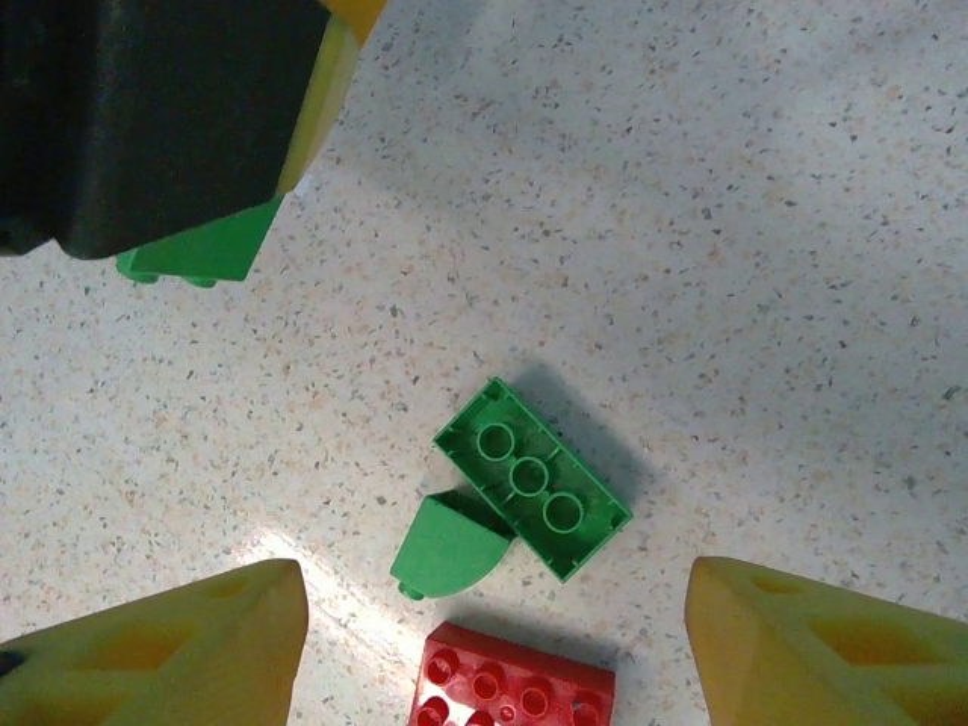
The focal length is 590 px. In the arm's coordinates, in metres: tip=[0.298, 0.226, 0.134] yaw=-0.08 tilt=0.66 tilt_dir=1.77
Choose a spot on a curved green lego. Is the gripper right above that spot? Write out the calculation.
Curved green lego: pixel (448, 545)
Where the gripper would land: (562, 529)
Offset right in the picture ≈ -0.035 m
Offset up in the picture ≈ -0.004 m
Picture right, in the arm's axes = (cos(yaw), sin(yaw)) = (cos(-0.08), sin(-0.08)) = (0.997, -0.080)
Picture up, in the arm's axes = (-sin(yaw), cos(yaw)) = (0.080, 0.997)
Move = offset right × picture right + offset up × picture up = -0.035 × (0.997, -0.080) + (-0.004) × (0.080, 0.997) = (-0.035, -0.001) m
Goal = tip + move = (0.298, 0.226) + (-0.035, -0.001) = (0.263, 0.225) m
Distance to move = √((-0.035)² + (-0.001)²) = 0.035 m
Lined up (within 0.02 m)? 0.035 ≥ 0.02, so no
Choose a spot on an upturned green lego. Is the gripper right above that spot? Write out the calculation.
Upturned green lego: pixel (533, 478)
Where the gripper would land: (562, 529)
Offset right in the picture ≈ -0.009 m
Offset up in the picture ≈ 0.016 m
Picture right, in the arm's axes = (cos(yaw), sin(yaw)) = (cos(-0.08), sin(-0.08)) = (0.997, -0.080)
Picture up, in the arm's axes = (-sin(yaw), cos(yaw)) = (0.080, 0.997)
Move = offset right × picture right + offset up × picture up = -0.009 × (0.997, -0.080) + 0.016 × (0.080, 0.997) = (-0.008, 0.017) m
Goal = tip + move = (0.298, 0.226) + (-0.008, 0.017) = (0.290, 0.243) m
Distance to move = √((-0.008)² + 0.017²) = 0.019 m
Lined up (within 0.02 m)? 0.019 < 0.02, so yes
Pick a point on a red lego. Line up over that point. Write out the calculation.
Red lego: pixel (515, 684)
Where the gripper would land: (562, 529)
Offset right in the picture ≈ -0.017 m
Offset up in the picture ≈ -0.050 m
Picture right, in the arm's axes = (cos(yaw), sin(yaw)) = (cos(-0.08), sin(-0.08)) = (0.997, -0.080)
Picture up, in the arm's axes = (-sin(yaw), cos(yaw)) = (0.080, 0.997)
Move = offset right × picture right + offset up × picture up = -0.017 × (0.997, -0.080) + (-0.050) × (0.080, 0.997) = (-0.021, -0.048) m
Goal = tip + move = (0.298, 0.226) + (-0.021, -0.048) = (0.277, 0.178) m
Distance to move = √((-0.021)² + (-0.048)²) = 0.052 m
Lined up before the move (within 0.02 m)? 0.052 ≥ 0.02, so no
